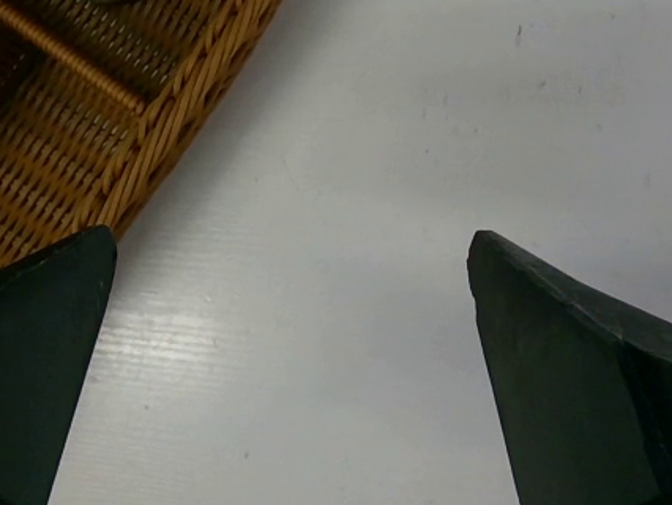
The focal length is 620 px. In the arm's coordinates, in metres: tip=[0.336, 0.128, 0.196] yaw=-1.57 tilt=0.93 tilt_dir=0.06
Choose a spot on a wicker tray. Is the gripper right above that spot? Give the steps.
Wicker tray: pixel (68, 104)
Spot straight below the gripper: (329, 218)
Offset right in the image ≈ -0.141 m
Offset up in the image ≈ 0.060 m
Image right, in the arm's axes = (cos(yaw), sin(yaw)) = (cos(-1.57), sin(-1.57)) = (0.001, -1.000)
Image up, in the arm's axes = (-sin(yaw), cos(yaw)) = (1.000, 0.001)
Move = offset right · image right + offset up · image up = -0.141 · (0.001, -1.000) + 0.060 · (1.000, 0.001) = (0.060, 0.141) m
New position = tip + move = (0.336, 0.128) + (0.060, 0.141) = (0.396, 0.269) m
Distance to move = √(0.060² + 0.141²) = 0.153 m
Lined up (within 0.02 m)? 0.153 ≥ 0.02, so no
